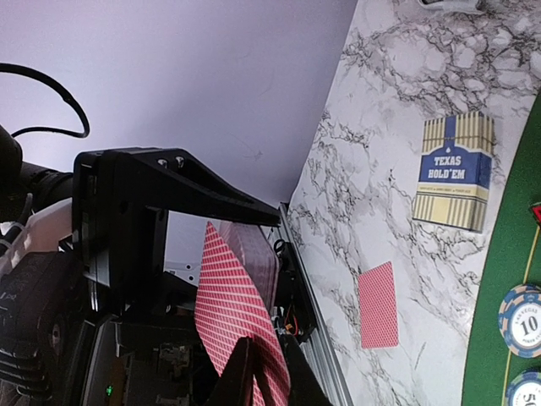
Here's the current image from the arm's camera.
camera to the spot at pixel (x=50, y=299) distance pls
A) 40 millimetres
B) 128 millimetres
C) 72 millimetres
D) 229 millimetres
C)
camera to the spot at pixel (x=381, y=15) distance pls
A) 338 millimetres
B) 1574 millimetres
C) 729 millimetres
A)
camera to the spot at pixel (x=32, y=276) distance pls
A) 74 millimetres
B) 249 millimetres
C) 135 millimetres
A)
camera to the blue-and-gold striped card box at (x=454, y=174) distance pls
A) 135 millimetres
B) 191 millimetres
B)
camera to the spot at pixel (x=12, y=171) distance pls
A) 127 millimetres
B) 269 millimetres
A)
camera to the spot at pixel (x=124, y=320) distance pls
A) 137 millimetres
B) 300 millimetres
A)
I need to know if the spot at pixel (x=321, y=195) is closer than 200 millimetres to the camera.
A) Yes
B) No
B)
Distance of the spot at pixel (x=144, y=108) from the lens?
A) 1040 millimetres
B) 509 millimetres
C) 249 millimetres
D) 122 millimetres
B)
